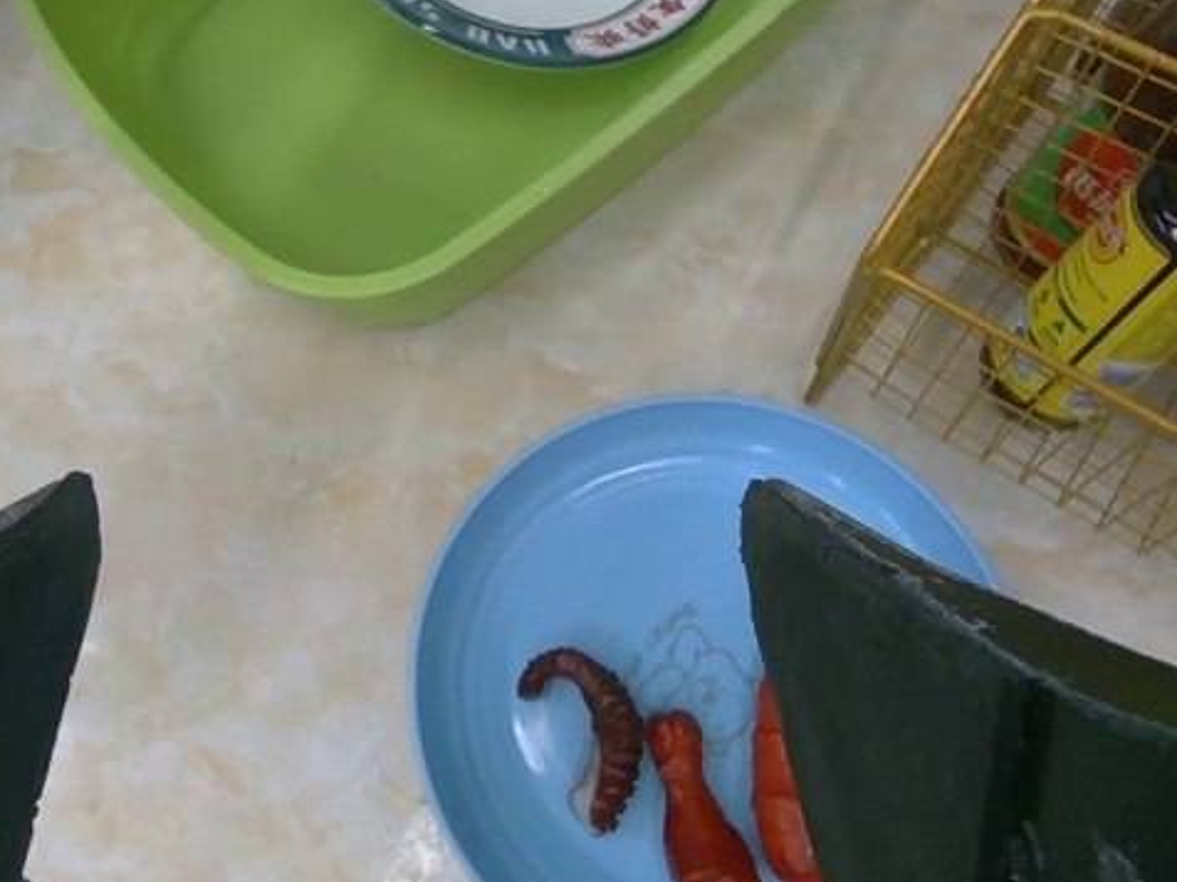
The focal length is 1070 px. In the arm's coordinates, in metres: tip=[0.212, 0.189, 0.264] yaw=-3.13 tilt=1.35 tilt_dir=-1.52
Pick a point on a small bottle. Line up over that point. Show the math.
Small bottle: pixel (1175, 248)
Spot straight below the gripper: (532, 745)
Gap right in the image ≈ 0.175 m
Gap up in the image ≈ 0.097 m
Image right, in the arm's axes = (cos(yaw), sin(yaw)) = (cos(-3.13), sin(-3.13)) = (-1.000, -0.012)
Image up, in the arm's axes = (-sin(yaw), cos(yaw)) = (0.012, -1.000)
Move = gap right * image right + gap up * image up = 0.175 * (-1.000, -0.012) + 0.097 * (0.012, -1.000) = (-0.174, -0.099) m
New position = tip + move = (0.212, 0.189) + (-0.174, -0.099) = (0.038, 0.090) m
Length of the move = sqrt((-0.174)^2 + (-0.099)^2) = 0.200 m
Lined up before moving (within 0.02 m)? 0.200 >= 0.02, so no
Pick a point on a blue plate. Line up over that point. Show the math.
Blue plate: pixel (594, 567)
Spot straight below the gripper: (532, 745)
Gap right in the image ≈ 0.025 m
Gap up in the image ≈ 0.062 m
Image right, in the arm's axes = (cos(yaw), sin(yaw)) = (cos(-3.13), sin(-3.13)) = (-1.000, -0.012)
Image up, in the arm's axes = (-sin(yaw), cos(yaw)) = (0.012, -1.000)
Move = gap right * image right + gap up * image up = 0.025 * (-1.000, -0.012) + 0.062 * (0.012, -1.000) = (-0.024, -0.062) m
New position = tip + move = (0.212, 0.189) + (-0.024, -0.062) = (0.188, 0.127) m
Length of the move = sqrt((-0.024)^2 + (-0.062)^2) = 0.066 m
Lined up before moving (within 0.02 m)? 0.066 >= 0.02, so no
